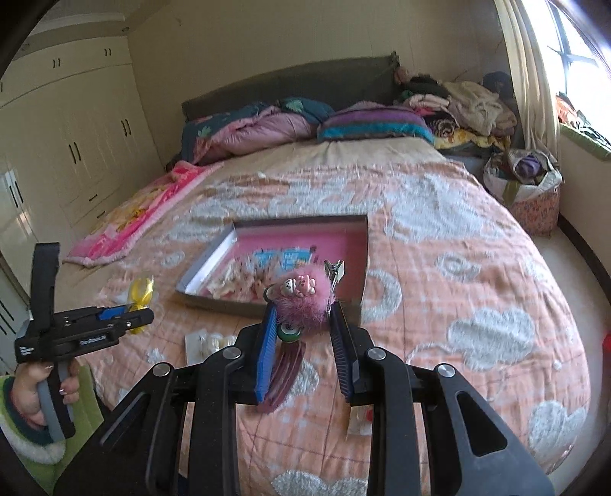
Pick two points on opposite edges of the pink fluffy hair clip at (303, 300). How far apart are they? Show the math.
Actual size ≈ 3.3 cm
Opposite edges: (290, 271), (317, 329)
Apparent size = √((317 - 290)² + (329 - 271)²) = 64 px
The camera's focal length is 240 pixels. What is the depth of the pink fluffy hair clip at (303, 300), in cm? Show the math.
Depth = focal length × actual size / apparent size = 240 × 3.3 / 64 = 12.4 cm
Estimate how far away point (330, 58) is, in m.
1.634
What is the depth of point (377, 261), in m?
0.370
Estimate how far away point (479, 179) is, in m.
1.234
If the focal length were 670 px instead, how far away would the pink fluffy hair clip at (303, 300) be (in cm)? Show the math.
Depth = focal length × actual size / apparent size = 670 × 3.3 / 64 = 34.5 cm
